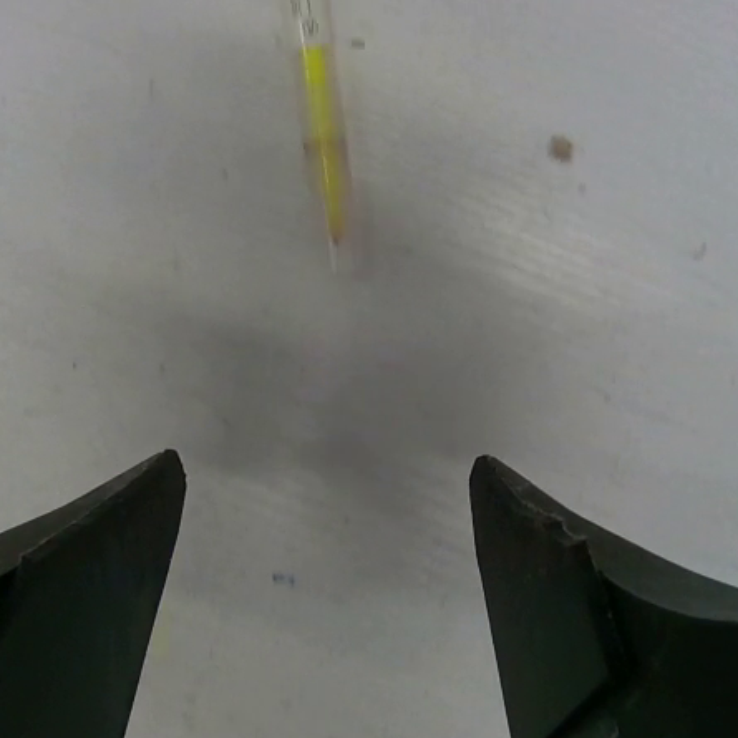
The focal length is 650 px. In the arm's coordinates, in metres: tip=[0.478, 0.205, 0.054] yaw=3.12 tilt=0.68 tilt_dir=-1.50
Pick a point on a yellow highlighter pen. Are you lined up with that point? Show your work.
Yellow highlighter pen: at (309, 22)
Spot straight below the gripper: (339, 430)
Gap right in the image ≈ -0.007 m
Gap up in the image ≈ 0.104 m
Image right, in the arm's axes = (cos(yaw), sin(yaw)) = (cos(3.12), sin(3.12)) = (-1.000, 0.022)
Image up, in the arm's axes = (-sin(yaw), cos(yaw)) = (-0.022, -1.000)
Move = gap right * image right + gap up * image up = -0.007 * (-1.000, 0.022) + 0.104 * (-0.022, -1.000) = (0.005, -0.104) m
Goal = tip + move = (0.478, 0.205) + (0.005, -0.104) = (0.483, 0.101) m
Distance to move = sqrt(0.005^2 + (-0.104)^2) = 0.104 m
Lined up (within 0.02 m)? 0.104 >= 0.02, so no
